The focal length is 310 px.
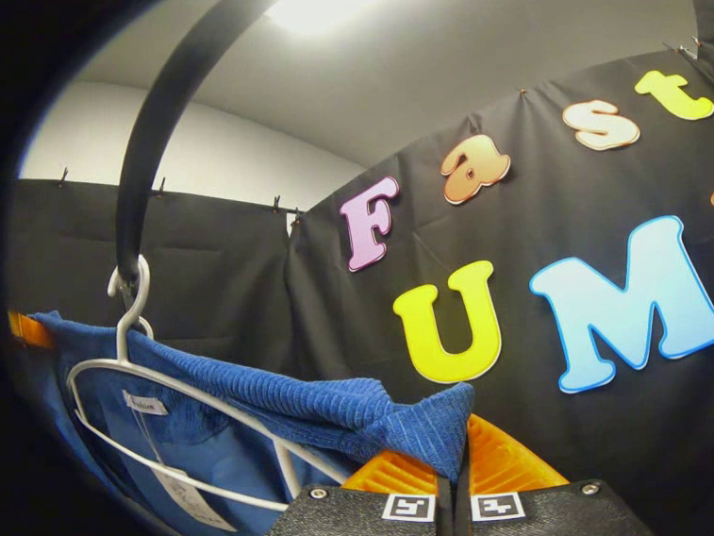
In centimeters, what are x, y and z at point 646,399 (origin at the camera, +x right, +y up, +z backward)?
(48.8, -27.9, -29.9)

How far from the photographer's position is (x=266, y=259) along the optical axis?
1235 mm

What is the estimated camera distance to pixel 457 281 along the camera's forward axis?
0.71 m

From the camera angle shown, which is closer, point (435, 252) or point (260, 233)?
point (435, 252)

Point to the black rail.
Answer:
[158, 126]

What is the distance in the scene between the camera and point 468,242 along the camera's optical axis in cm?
72.5

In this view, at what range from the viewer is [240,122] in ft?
7.20

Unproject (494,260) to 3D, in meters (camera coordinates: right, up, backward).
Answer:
(0.316, 0.020, -0.646)

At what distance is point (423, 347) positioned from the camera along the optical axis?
2.404 ft

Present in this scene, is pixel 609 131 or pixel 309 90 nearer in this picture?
pixel 609 131

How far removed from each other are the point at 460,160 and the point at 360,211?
0.42 meters

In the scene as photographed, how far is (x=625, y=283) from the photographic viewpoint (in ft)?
1.28

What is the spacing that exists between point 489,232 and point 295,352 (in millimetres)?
864

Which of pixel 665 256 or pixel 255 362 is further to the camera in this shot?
pixel 255 362

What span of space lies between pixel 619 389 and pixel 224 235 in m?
1.34

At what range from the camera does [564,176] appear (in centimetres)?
54.8

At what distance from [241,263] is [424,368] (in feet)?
2.72

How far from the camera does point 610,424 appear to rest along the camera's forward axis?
1.107 feet
